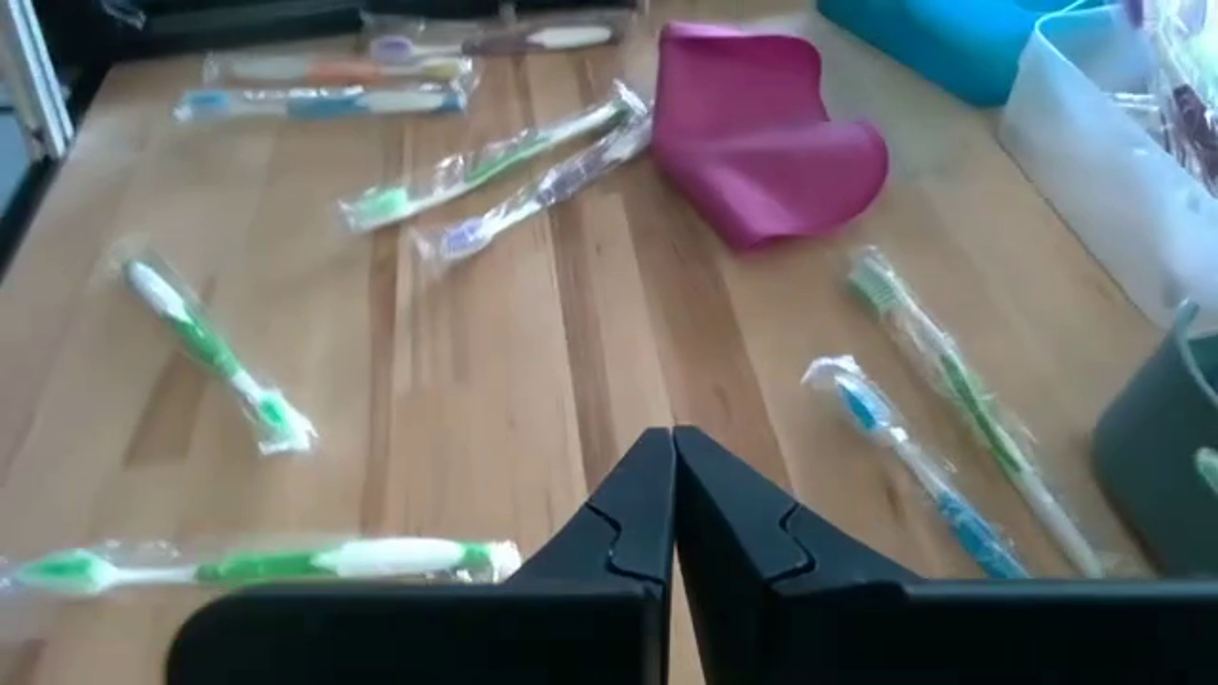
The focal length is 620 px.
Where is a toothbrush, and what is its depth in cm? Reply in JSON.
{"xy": [878, 284], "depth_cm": 31.4}
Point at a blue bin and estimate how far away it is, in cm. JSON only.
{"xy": [958, 39], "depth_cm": 38.3}
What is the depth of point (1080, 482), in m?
0.260
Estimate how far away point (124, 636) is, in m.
0.239
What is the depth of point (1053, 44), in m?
0.344
